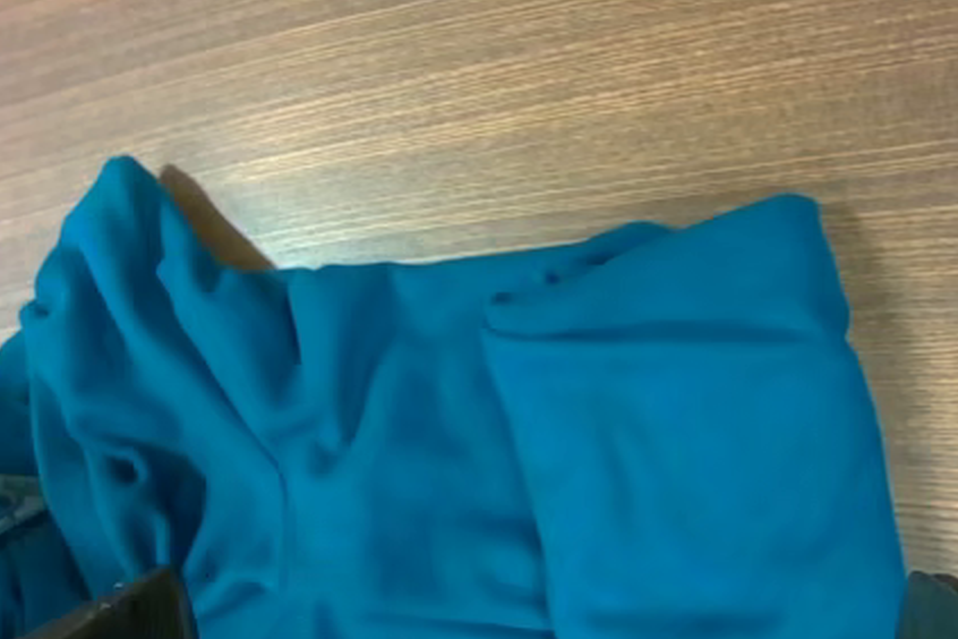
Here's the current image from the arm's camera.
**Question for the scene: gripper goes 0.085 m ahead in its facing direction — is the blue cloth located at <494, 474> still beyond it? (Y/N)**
Y

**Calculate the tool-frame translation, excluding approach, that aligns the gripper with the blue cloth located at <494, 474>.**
0.029 m to the left; 0.109 m down

